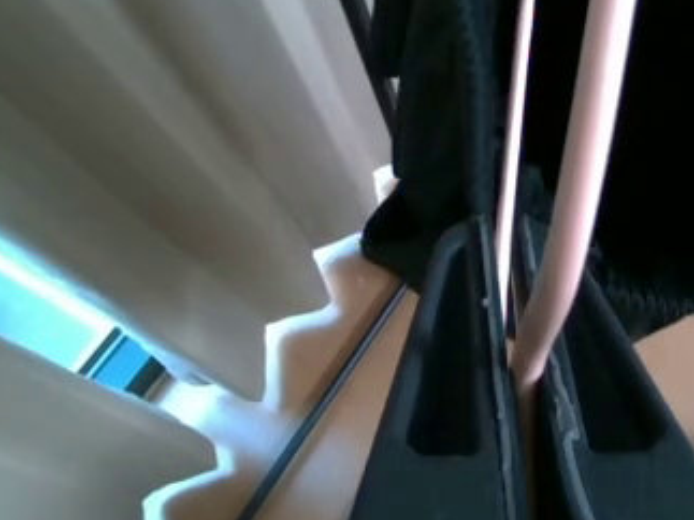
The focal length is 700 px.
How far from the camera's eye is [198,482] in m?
1.206

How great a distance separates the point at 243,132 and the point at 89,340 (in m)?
0.531

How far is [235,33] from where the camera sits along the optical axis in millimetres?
856

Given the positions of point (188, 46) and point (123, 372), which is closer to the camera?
point (188, 46)

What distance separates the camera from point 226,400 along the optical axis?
1.257 meters

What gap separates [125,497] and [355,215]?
0.586 m

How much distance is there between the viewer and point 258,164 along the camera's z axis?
3.426 feet

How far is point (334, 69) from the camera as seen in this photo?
108.9 centimetres

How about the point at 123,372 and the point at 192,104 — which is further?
the point at 123,372

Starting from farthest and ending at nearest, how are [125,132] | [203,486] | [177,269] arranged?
[203,486] > [177,269] > [125,132]

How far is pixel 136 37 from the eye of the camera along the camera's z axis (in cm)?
78.9

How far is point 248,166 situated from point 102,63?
1.030 ft

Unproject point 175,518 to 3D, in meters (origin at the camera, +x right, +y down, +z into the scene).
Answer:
(-0.276, 0.426, 1.189)

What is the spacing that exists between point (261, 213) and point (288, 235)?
0.106 metres

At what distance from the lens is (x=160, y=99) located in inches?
32.77

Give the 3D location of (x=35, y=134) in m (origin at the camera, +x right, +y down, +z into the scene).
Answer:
(-0.307, -0.126, 0.755)

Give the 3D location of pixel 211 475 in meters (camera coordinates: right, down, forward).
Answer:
(-0.220, 0.362, 1.205)

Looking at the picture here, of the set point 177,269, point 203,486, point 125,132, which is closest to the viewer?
point 125,132

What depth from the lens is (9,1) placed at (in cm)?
65.8

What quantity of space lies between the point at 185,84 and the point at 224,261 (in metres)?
0.277

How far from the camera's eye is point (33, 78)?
72.0cm

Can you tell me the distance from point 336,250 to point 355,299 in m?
0.108

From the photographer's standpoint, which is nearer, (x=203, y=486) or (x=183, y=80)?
(x=183, y=80)
